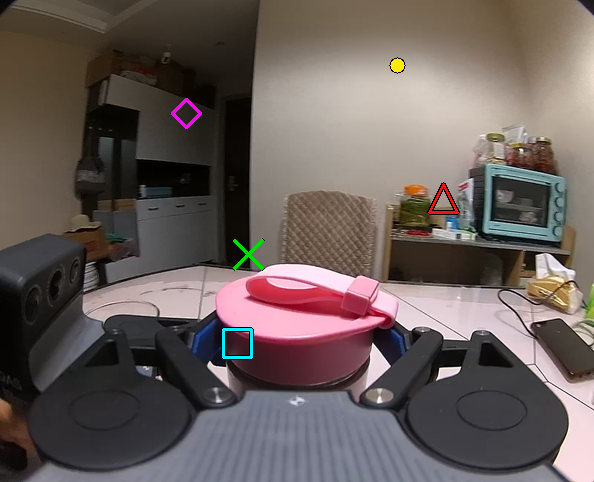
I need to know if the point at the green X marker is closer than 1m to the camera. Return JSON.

{"estimate": false}

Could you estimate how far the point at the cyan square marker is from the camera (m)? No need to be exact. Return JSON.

{"estimate_m": 0.1}

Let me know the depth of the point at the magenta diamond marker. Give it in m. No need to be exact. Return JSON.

{"estimate_m": 2.4}

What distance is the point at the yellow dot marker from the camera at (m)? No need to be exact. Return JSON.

{"estimate_m": 1.1}

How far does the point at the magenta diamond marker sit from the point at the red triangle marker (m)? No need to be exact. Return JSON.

{"estimate_m": 2.5}

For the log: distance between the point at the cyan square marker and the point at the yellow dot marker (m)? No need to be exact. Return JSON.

{"estimate_m": 1.5}

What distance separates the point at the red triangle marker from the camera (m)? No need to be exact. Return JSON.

{"estimate_m": 1.2}

